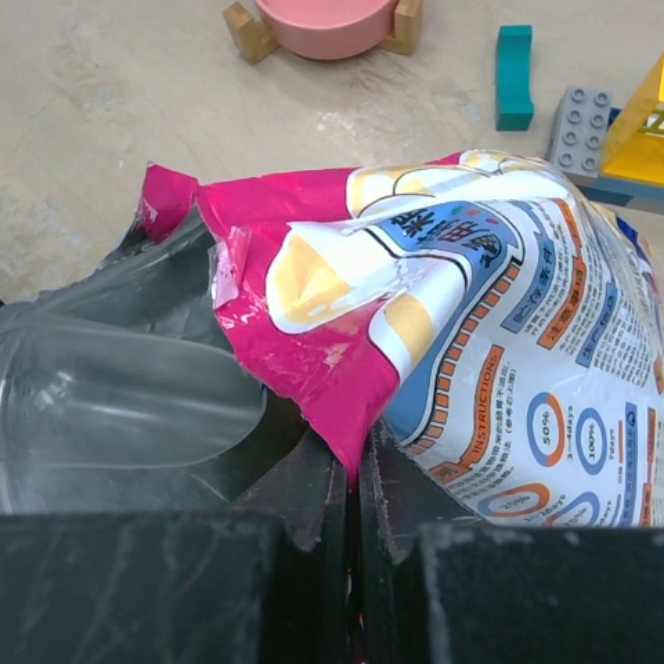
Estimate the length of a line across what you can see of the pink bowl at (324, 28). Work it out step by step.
Physical size: about 9.0 cm
Opposite edges: (271, 29), (390, 29)
Size in pixels = 390 - 271 = 119 px
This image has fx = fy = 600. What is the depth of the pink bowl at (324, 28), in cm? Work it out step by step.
Distance = focal length * physical size / size in pixels = 600 * 9.0 / 119 = 45.4 cm
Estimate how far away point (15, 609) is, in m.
0.031
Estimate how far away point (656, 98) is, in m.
0.326
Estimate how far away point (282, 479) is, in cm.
9.5
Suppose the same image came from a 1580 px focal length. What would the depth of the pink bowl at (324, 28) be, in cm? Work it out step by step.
Distance = focal length * physical size / size in pixels = 1580 * 9.0 / 119 = 119.5 cm
